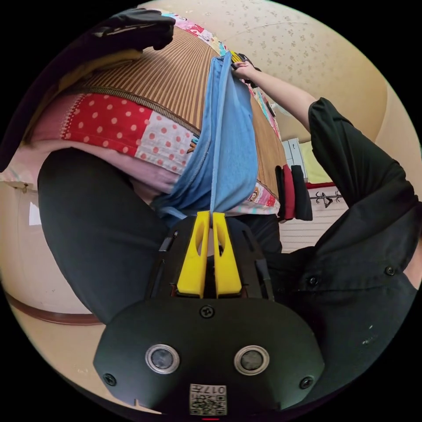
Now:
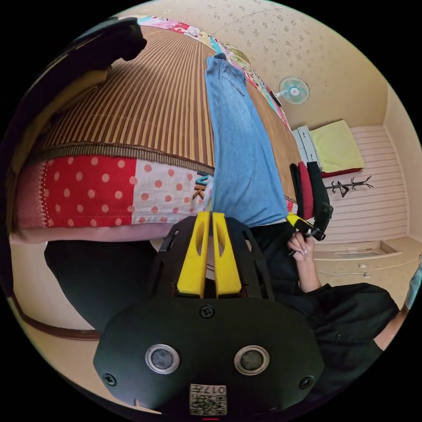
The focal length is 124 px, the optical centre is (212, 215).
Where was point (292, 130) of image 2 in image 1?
[283, 141]
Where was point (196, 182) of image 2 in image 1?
[192, 140]
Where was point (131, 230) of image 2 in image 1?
[132, 162]
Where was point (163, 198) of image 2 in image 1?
[164, 143]
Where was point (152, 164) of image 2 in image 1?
[162, 117]
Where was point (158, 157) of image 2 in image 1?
[167, 113]
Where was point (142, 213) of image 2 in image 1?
[145, 150]
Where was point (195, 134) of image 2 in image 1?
[195, 110]
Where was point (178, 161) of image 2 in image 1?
[180, 121]
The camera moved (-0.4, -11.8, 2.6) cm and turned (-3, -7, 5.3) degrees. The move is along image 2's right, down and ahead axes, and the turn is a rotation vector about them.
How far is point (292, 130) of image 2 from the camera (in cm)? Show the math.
Same point in image 1: (283, 141)
Lens distortion: too large to triangulate
Depth: about 198.2 cm
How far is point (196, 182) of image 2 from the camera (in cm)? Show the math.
Same point in image 1: (192, 140)
Lens distortion: too large to triangulate
Depth: about 22.1 cm
